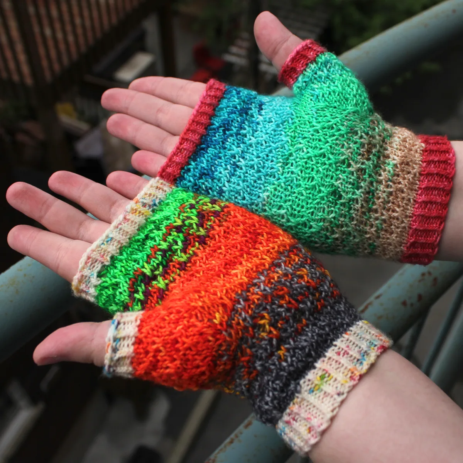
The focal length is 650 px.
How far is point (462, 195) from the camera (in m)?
0.398
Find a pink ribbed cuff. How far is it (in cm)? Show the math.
Pixel: (430, 200)
Edge pixels: (419, 263), (443, 136)
Span in the image = sqrt((443 - 419)^2 + (263 - 136)^2) = 129 px
Physical span: about 7.9 cm
Depth = focal length * physical span / span in the image = 650 * 7.9 / 129 = 39.8 cm
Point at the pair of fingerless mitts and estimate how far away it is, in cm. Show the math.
Pixel: (254, 268)
Edge pixels: (159, 382), (370, 104)
Span in the image = sqrt((370 - 159)^2 + (382 - 104)^2) = 349 px
Physical span: about 20.3 cm
Depth = focal length * physical span / span in the image = 650 * 20.3 / 349 = 37.8 cm
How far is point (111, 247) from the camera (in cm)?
36.9
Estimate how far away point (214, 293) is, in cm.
34.3
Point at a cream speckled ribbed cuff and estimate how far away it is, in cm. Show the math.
Pixel: (330, 385)
Edge pixels: (287, 443), (373, 326)
Span in the image = sqrt((373 - 287)^2 + (443 - 326)^2) = 145 px
Physical span: about 7.5 cm
Depth = focal length * physical span / span in the image = 650 * 7.5 / 145 = 33.6 cm
